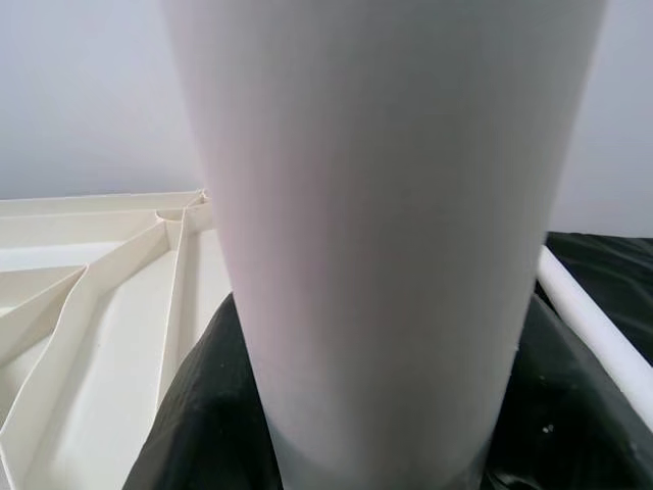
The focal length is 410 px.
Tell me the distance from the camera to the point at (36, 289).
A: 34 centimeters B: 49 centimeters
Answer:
A
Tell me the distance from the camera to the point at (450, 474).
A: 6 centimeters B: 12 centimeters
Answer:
A
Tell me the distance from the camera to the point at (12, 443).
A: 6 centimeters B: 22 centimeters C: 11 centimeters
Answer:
B
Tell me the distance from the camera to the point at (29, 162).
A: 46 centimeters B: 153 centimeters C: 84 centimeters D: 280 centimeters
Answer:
A
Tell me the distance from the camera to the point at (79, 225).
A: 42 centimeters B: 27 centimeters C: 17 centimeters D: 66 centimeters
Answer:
A
